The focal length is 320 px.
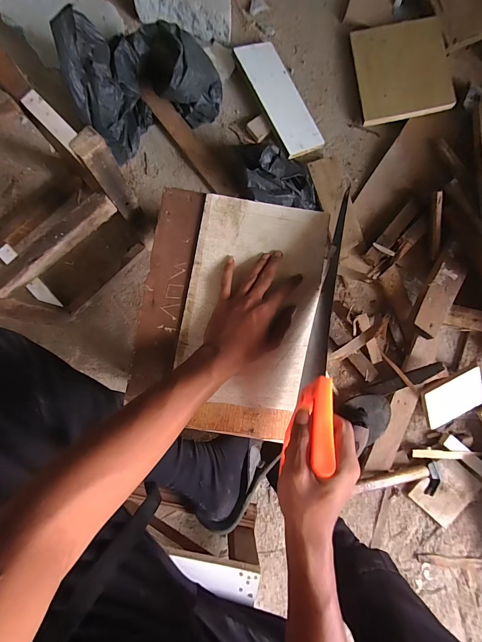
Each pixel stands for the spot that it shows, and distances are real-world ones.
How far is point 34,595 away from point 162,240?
393 millimetres

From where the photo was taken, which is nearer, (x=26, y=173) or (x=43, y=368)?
(x=43, y=368)

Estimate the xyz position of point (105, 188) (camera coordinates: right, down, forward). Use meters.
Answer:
(-0.169, -0.167, 0.400)

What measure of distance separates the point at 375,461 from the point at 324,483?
46.6cm

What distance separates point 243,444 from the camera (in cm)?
58.0

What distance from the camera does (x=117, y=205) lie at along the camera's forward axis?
1.475 feet

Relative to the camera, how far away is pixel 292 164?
2.257ft

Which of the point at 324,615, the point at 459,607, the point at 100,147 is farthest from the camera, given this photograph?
the point at 459,607

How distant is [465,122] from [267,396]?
77.7 cm

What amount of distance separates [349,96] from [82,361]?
2.759 feet

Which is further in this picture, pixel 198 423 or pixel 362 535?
pixel 362 535

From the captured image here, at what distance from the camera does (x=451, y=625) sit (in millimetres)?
721

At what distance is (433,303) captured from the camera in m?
0.666

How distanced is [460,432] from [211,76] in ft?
3.106

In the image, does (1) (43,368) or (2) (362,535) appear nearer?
(1) (43,368)

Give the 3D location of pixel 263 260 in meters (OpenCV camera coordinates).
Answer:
(0.032, -0.086, 0.452)

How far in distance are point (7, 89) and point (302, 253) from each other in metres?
0.449

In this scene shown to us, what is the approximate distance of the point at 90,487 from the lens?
244mm

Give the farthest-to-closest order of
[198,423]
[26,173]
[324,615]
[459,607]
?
[459,607] → [26,173] → [198,423] → [324,615]

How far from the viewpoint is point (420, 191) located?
725 mm

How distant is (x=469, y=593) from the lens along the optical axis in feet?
2.405

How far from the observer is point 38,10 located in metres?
0.647

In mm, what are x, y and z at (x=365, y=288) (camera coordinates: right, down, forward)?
(280, -73, 719)
